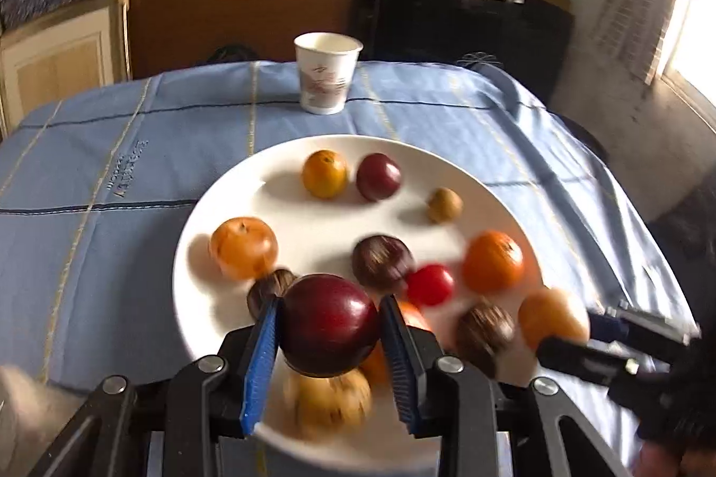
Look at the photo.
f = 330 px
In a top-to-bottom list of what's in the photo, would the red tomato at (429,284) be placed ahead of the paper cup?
No.
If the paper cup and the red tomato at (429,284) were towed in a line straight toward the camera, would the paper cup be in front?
No.
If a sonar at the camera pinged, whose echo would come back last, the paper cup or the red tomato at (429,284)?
The paper cup.
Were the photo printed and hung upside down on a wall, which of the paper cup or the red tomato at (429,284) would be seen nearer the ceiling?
The red tomato.
